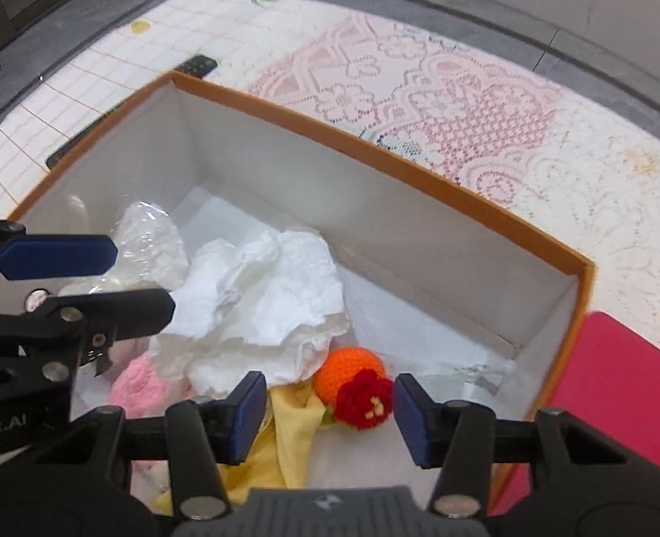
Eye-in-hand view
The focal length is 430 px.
is the red flower closer than 10 cm to the camera
Answer: nope
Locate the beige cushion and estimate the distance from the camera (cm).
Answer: no beige cushion in view
